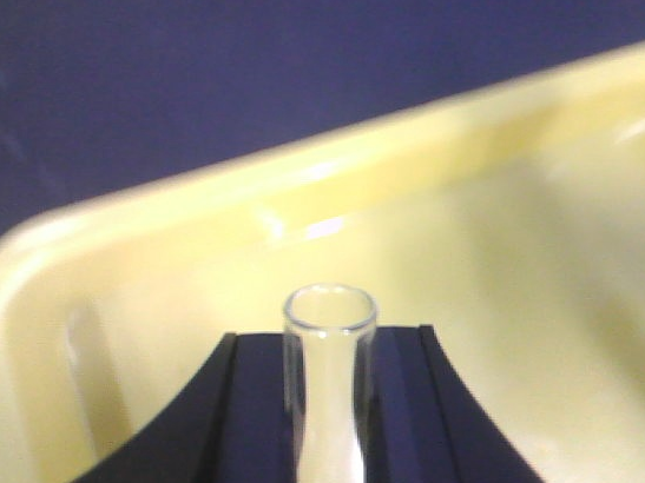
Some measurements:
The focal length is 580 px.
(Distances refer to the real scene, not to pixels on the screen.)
range pixel (86, 336) to pixel (117, 295) - 18 mm
pixel (631, 481) ↔ pixel (7, 138) distance - 286 mm
farther from camera (pixel (425, 419) vs pixel (631, 481)) - pixel (631, 481)
pixel (573, 366) range from camera - 243 mm
pixel (86, 336) camera range - 216 mm
distance from camera to pixel (475, 381) - 235 mm
pixel (117, 295) depth value - 224 mm
Distance (pixel (475, 381), pixel (425, 419)) - 161 mm
